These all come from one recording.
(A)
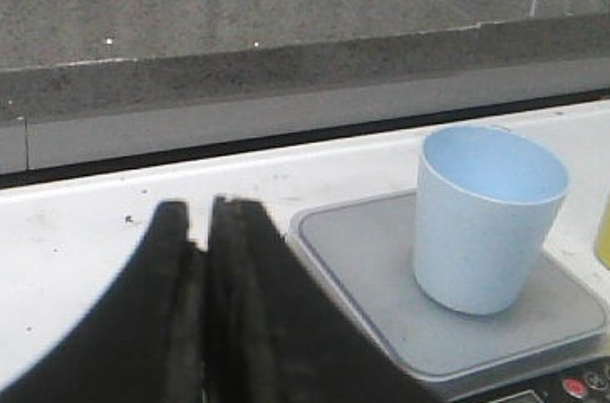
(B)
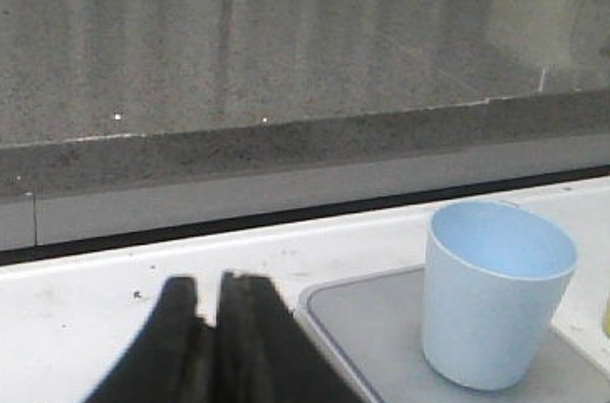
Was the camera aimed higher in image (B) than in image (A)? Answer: yes
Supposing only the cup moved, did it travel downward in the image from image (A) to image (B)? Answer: yes
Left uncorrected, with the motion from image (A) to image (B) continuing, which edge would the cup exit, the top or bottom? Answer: bottom
